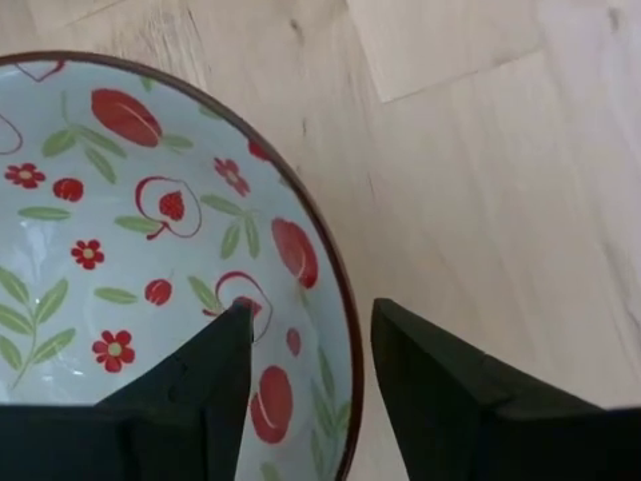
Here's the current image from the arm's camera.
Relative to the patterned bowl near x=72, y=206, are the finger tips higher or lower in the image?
Lower.
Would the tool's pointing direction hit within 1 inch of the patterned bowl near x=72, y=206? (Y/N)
N.
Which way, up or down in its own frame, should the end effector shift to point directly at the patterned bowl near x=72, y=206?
Up.
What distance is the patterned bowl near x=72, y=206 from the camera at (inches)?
4.7 inches.
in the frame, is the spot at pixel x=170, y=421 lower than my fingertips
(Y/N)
Y.
